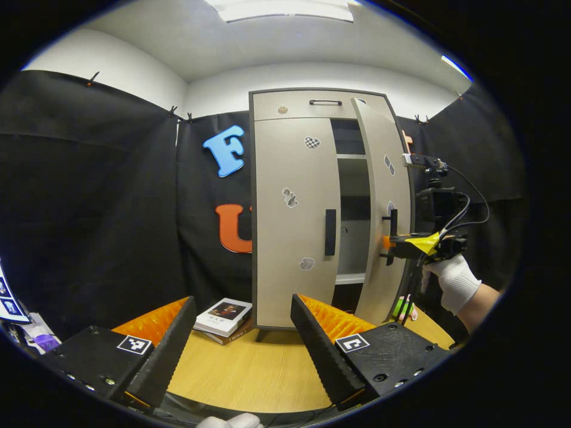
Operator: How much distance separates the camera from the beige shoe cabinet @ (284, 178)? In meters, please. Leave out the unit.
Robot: 0.540
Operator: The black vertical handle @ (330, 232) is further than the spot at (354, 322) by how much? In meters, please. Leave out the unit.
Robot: 0.427
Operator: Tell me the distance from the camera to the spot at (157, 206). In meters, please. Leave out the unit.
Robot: 0.810
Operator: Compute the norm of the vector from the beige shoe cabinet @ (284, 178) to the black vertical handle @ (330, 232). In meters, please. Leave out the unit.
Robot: 0.217
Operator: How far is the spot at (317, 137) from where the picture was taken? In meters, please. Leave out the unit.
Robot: 0.540
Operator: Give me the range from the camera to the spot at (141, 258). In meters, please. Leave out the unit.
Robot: 0.688
